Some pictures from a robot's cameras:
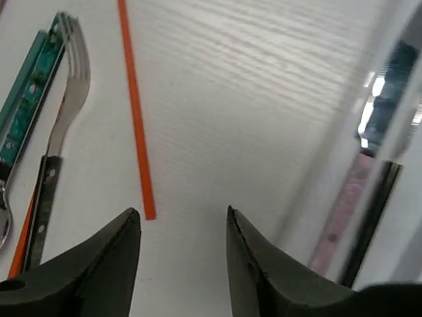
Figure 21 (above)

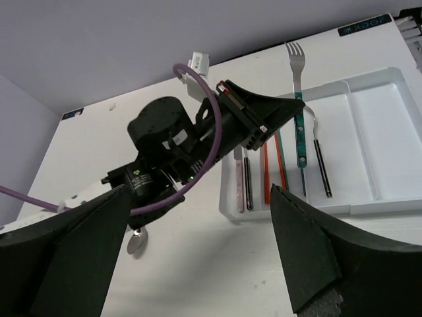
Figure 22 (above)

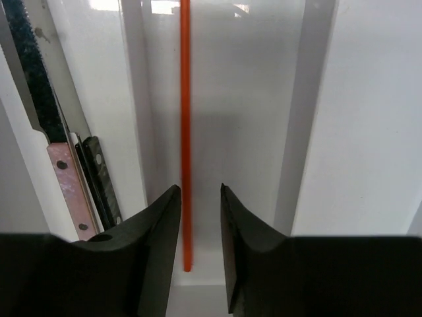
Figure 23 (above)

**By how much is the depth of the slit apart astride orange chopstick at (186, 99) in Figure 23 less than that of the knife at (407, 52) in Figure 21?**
0.091m.

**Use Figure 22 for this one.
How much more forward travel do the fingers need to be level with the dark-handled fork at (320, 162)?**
Approx. 0.224m.

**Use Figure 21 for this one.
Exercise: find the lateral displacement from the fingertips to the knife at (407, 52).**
0.133m to the right.

